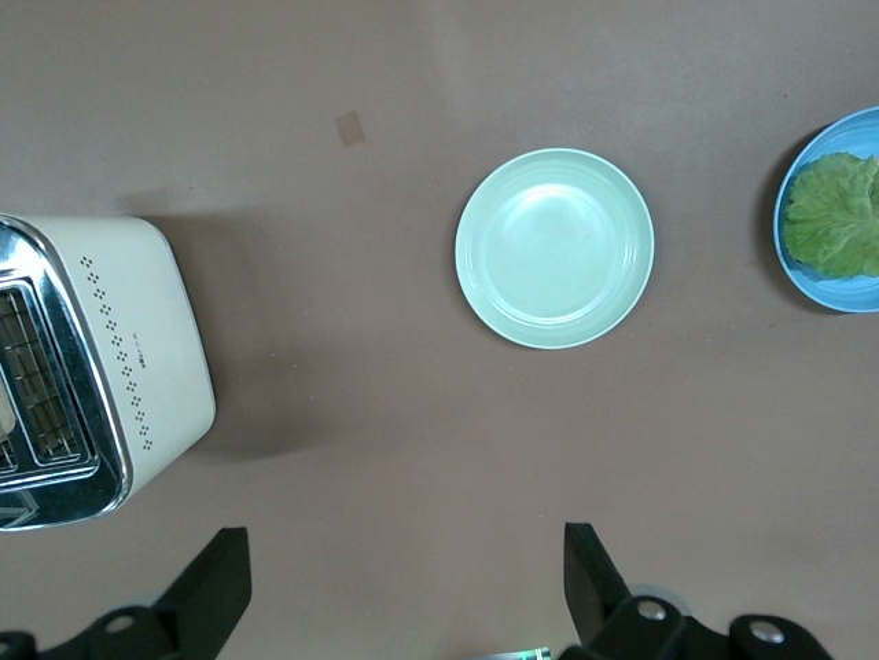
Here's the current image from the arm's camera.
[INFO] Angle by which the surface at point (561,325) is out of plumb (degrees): 77
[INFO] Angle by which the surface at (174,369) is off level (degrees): 90
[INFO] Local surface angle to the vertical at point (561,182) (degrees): 80
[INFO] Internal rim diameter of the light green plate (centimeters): 18
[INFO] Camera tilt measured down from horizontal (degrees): 79
